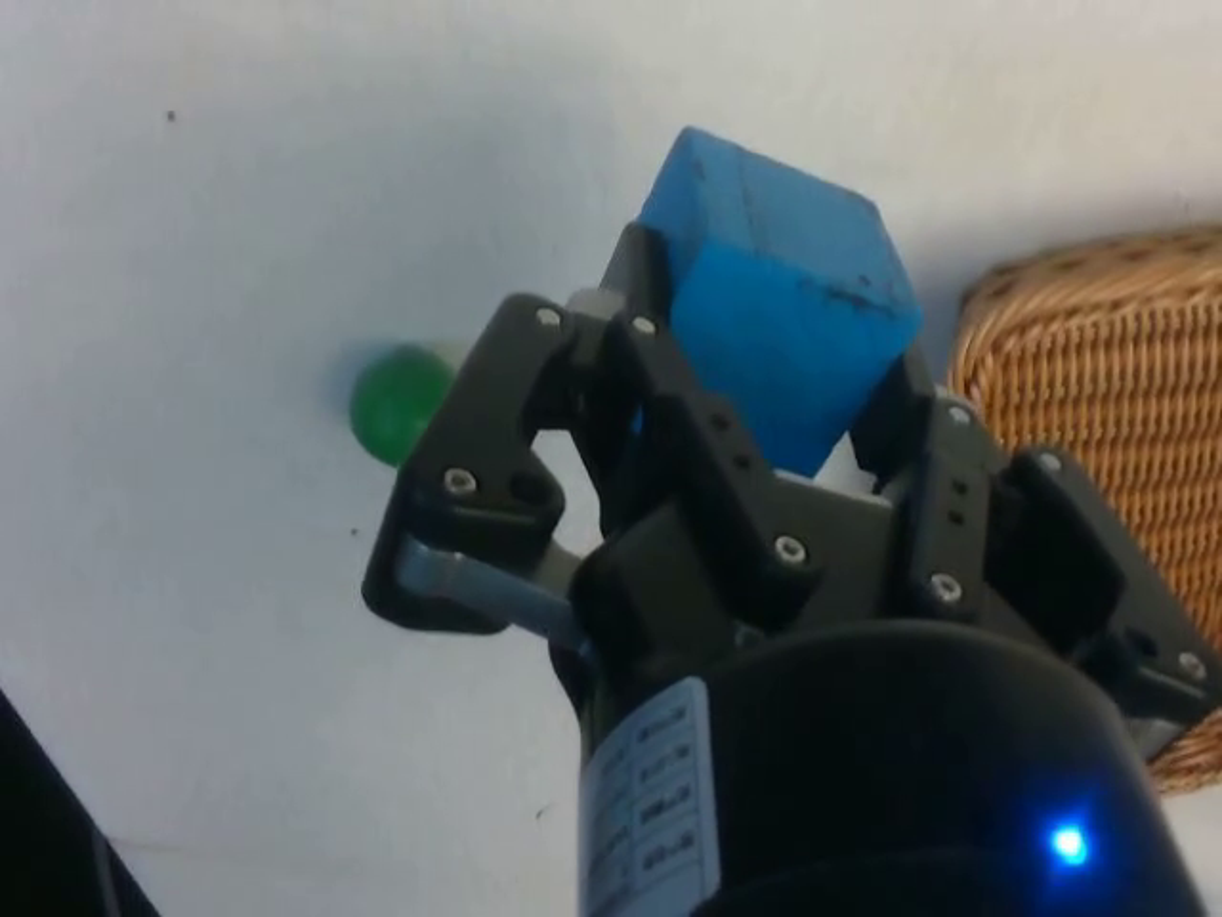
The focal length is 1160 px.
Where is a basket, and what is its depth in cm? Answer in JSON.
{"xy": [1089, 352], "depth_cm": 43.9}
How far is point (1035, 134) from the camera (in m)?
0.40
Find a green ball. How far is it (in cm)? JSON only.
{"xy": [401, 390], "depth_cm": 40.7}
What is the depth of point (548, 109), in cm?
37.9
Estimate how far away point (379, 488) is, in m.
0.48
